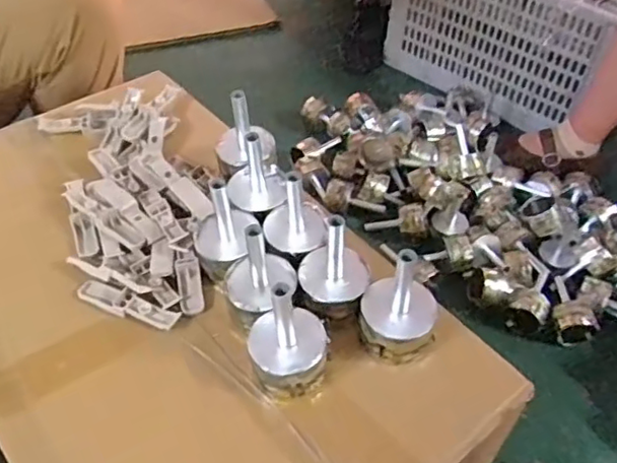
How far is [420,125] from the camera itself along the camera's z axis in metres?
1.265

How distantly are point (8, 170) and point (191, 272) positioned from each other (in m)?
0.268

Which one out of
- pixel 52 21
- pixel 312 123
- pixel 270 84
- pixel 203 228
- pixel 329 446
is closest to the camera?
pixel 329 446

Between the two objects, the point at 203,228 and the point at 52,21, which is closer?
the point at 203,228

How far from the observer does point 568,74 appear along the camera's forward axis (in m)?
1.254

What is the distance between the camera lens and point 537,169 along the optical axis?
1183 mm

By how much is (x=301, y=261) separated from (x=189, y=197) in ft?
0.457

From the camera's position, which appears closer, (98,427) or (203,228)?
(98,427)

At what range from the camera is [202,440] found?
479mm

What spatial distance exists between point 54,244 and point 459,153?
787 mm

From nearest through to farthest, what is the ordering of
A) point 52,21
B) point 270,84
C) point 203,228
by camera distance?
point 203,228 → point 52,21 → point 270,84

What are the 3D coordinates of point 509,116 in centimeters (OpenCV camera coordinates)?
(45.9, -26.3, 141.2)

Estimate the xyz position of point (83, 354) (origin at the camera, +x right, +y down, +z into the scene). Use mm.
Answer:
(-191, 105, 525)

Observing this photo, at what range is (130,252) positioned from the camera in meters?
0.597

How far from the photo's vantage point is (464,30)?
137.7 centimetres

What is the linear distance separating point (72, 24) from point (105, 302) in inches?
16.04

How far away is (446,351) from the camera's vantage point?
0.523m

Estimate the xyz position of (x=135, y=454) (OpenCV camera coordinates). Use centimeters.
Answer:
(-13.2, 16.9, 47.0)

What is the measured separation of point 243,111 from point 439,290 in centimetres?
55.2

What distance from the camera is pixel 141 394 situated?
50.5 centimetres

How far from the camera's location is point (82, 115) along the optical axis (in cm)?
72.5

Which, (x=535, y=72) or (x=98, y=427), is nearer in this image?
(x=98, y=427)

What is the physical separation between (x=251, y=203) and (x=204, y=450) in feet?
0.797
